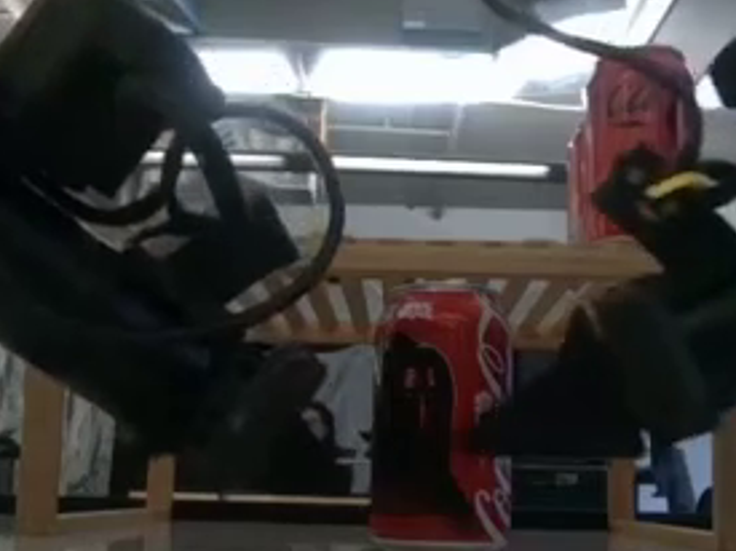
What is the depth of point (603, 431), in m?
0.32
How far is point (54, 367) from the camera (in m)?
0.33
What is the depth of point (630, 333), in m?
0.28
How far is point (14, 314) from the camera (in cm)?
31.9
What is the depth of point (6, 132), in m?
0.31
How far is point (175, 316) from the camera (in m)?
0.35
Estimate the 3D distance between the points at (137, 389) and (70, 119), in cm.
10.3
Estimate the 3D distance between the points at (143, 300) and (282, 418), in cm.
8.3
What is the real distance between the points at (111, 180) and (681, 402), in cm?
21.8
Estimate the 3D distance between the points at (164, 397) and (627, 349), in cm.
18.1
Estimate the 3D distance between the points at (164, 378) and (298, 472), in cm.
7.4
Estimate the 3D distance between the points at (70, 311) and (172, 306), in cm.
4.1
